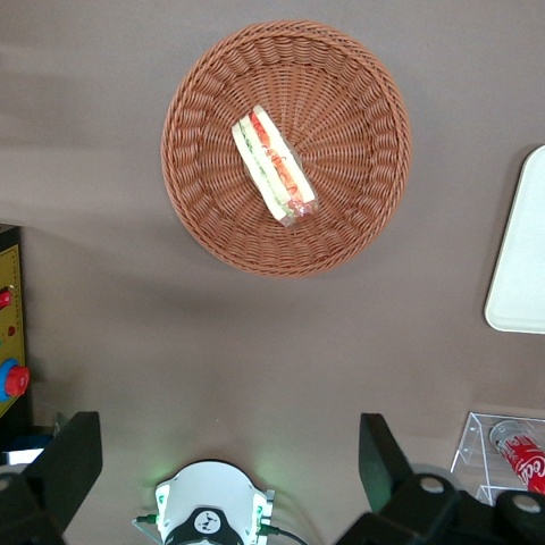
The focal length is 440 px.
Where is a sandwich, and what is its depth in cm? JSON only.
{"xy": [273, 166], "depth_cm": 48.2}
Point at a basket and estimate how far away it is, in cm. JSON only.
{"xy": [207, 204], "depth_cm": 56.8}
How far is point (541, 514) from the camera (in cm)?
9.2
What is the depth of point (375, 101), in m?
0.510
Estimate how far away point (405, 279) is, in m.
0.626
